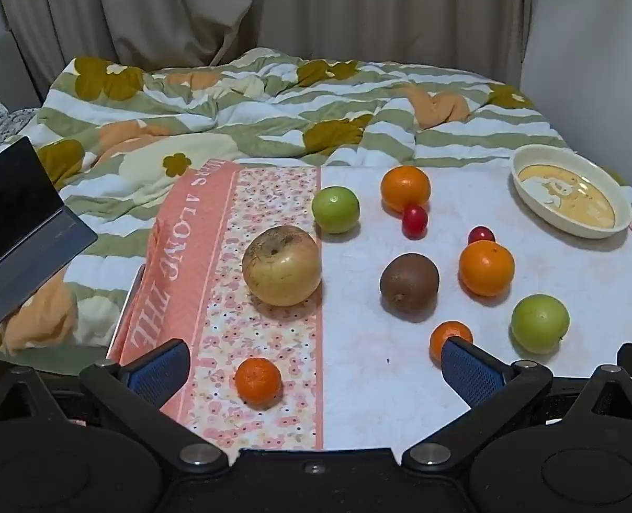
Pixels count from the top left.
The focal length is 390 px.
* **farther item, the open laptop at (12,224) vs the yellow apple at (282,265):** open laptop
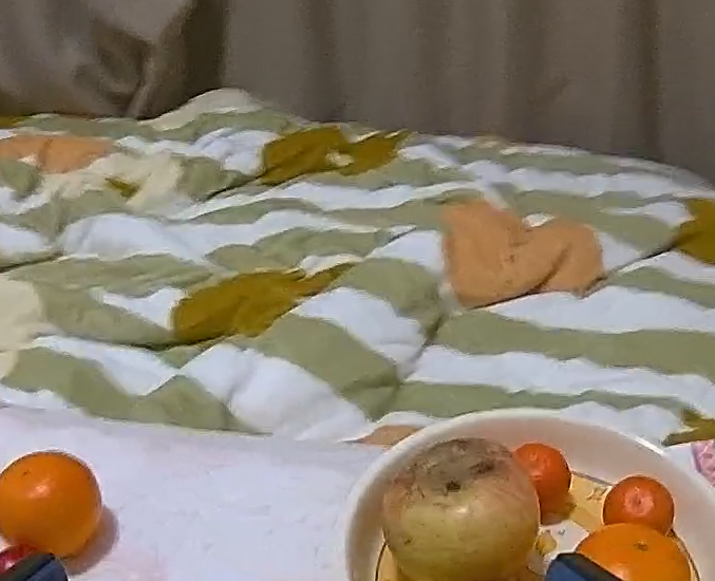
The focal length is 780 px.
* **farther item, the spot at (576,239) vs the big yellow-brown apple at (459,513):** spot at (576,239)
